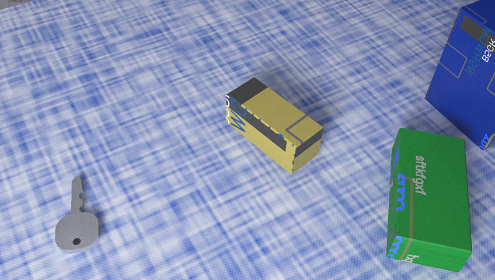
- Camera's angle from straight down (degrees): 41
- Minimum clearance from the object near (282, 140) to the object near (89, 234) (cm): 9
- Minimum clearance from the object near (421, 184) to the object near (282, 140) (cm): 4
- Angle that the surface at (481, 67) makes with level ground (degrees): 90
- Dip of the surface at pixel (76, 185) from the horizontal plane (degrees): 0
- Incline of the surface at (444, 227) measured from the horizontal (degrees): 0
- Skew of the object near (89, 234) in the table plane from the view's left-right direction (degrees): 79
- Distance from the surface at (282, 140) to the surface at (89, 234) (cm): 11
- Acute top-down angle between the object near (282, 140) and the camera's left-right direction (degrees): 46
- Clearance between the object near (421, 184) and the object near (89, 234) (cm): 15
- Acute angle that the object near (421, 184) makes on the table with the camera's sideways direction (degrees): 78
